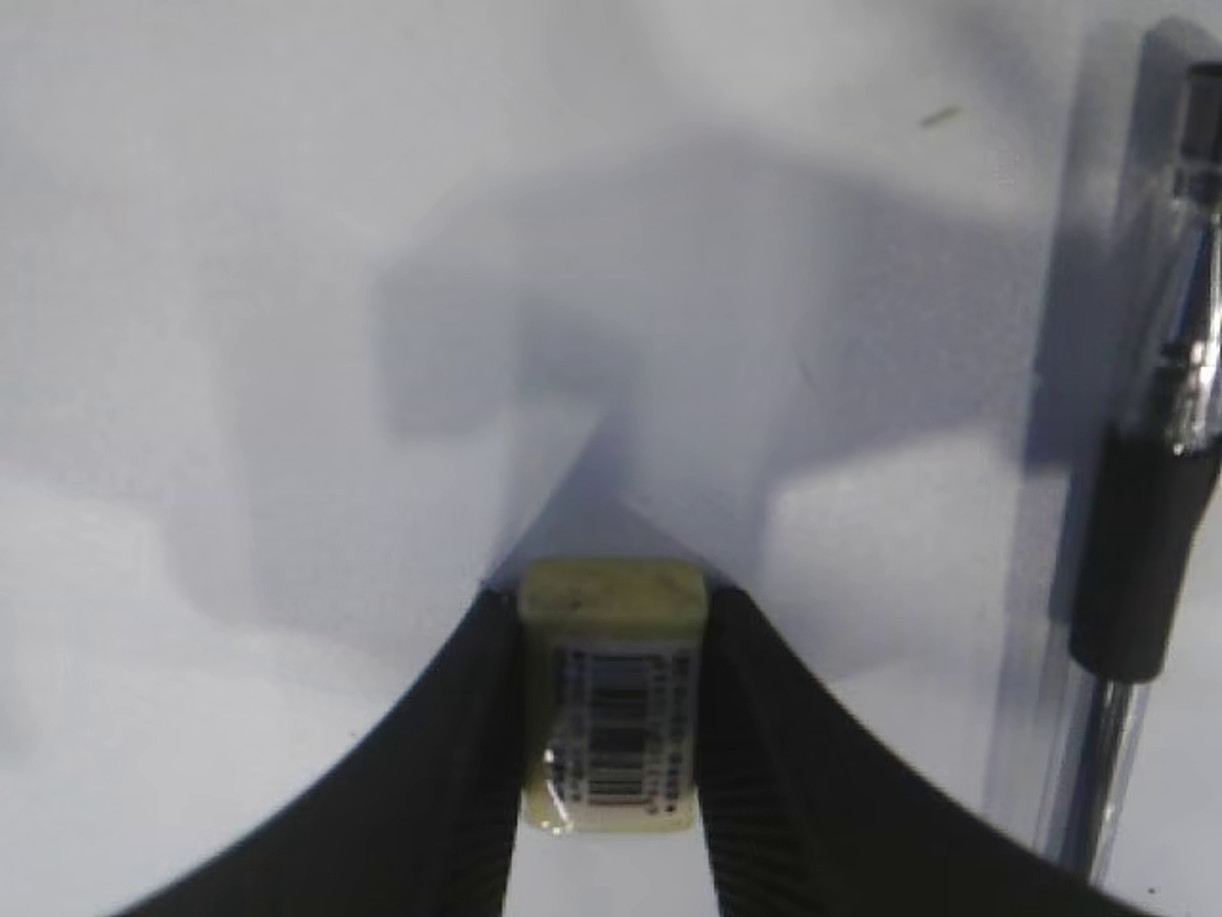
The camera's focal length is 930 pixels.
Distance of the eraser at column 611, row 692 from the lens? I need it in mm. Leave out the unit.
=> 109
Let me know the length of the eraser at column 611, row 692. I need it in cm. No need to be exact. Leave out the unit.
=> 3
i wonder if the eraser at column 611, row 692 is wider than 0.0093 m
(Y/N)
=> Y
